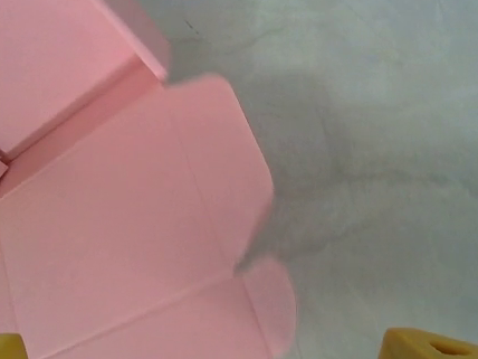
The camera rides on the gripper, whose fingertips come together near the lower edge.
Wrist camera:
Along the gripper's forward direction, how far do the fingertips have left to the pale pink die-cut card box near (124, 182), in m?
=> approximately 0.133 meters
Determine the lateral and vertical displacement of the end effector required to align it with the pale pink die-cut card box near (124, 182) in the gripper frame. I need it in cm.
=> 3.8 centimeters to the left, 2.2 centimeters down
